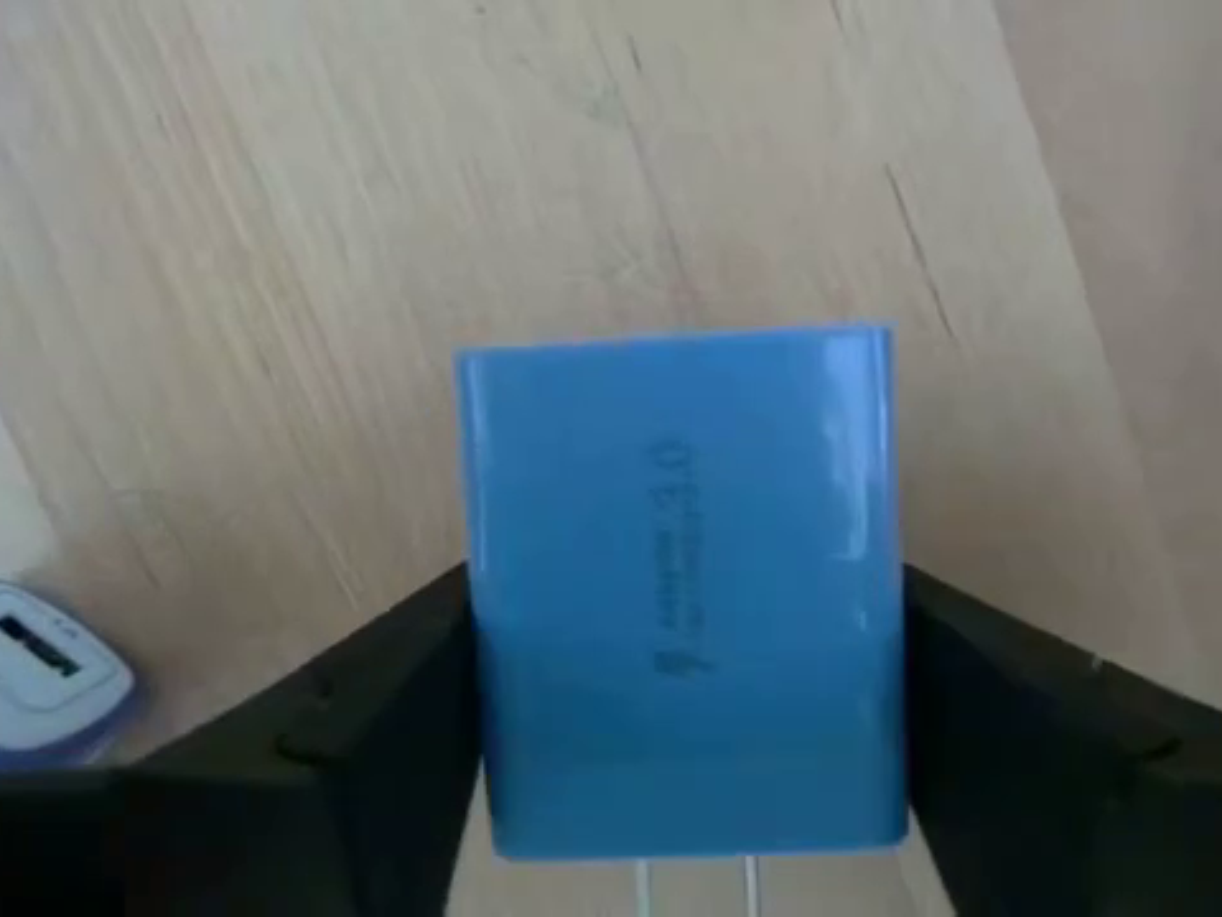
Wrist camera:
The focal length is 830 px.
### I'd like to know the width of the blue charger block @ (683, 469). Answer in meters. Use a full sentence.
The blue charger block @ (683, 469) has a width of 0.044 meters.

### depth of the blue charger block @ (683, 469)
Answer in meters. Use a full sentence.
Seen from the camera, the blue charger block @ (683, 469) lies at a depth of 0.081 meters.

